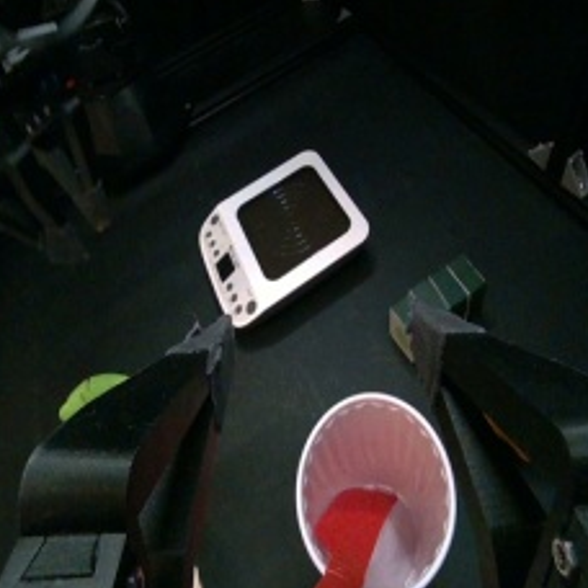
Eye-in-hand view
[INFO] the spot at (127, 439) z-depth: 7.8 centimetres
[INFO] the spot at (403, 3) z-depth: 60.7 centimetres
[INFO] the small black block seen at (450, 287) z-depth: 40.0 centimetres
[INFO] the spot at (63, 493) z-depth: 7.1 centimetres
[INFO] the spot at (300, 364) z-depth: 43.5 centimetres
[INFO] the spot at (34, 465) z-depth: 7.3 centimetres
